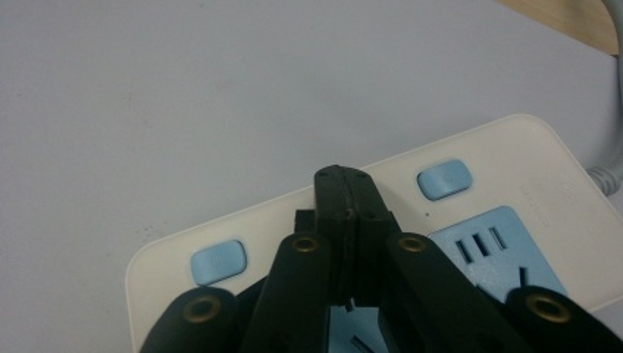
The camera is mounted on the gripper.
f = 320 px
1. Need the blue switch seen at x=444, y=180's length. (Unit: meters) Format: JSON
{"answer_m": 0.018}
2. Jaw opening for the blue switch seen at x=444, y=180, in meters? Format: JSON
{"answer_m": 0.011}
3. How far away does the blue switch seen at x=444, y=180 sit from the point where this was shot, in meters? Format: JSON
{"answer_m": 0.112}
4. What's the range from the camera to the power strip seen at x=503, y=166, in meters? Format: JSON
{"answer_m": 0.115}
